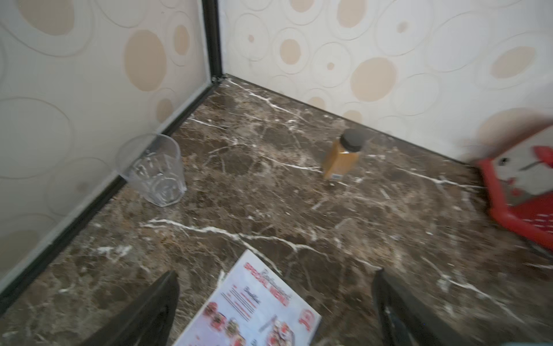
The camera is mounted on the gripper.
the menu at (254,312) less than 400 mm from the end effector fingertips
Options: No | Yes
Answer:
Yes
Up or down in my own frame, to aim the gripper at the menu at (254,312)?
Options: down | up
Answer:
down
